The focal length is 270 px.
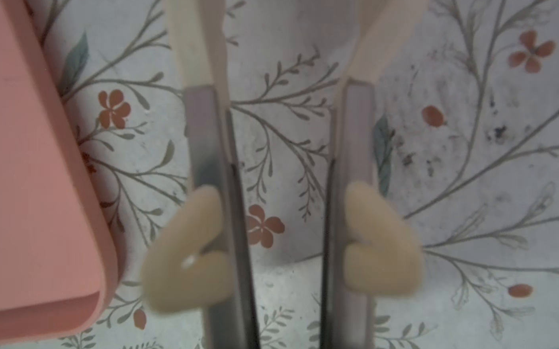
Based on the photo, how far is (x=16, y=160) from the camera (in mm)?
125

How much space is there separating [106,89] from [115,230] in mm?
58

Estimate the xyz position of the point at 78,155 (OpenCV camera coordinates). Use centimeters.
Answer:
(-8.1, -0.7, 11.3)

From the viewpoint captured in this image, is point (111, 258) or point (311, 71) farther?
point (111, 258)

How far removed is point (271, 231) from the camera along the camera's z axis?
111 millimetres

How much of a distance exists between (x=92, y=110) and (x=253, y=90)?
70 millimetres

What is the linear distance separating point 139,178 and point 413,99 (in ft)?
0.371

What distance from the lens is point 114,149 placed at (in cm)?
11.8

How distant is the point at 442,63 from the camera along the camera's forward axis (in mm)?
87

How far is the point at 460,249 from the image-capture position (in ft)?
0.319

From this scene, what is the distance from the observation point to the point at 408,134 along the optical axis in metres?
0.093

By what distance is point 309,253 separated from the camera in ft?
0.360

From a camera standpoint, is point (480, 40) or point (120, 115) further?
point (120, 115)

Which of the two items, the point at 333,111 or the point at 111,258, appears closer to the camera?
the point at 333,111

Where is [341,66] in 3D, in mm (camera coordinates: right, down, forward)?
(22, -36, 93)

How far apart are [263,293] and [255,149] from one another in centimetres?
6.0

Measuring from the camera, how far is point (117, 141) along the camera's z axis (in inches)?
4.60

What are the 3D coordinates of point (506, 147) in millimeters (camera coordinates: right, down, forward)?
(78, -9, 88)

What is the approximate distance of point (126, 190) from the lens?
0.396 ft

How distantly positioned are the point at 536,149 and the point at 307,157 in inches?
3.06
